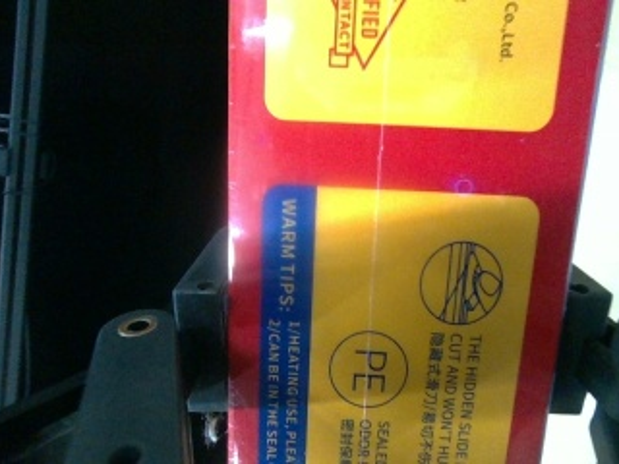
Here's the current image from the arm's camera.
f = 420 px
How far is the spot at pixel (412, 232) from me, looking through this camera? 6.6 cm
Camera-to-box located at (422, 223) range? 6.6 cm
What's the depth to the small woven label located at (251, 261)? not in the image
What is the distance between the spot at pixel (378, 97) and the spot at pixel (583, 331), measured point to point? 5.5 cm
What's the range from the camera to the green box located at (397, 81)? can't see any green box
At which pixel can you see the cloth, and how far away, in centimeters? not in this picture
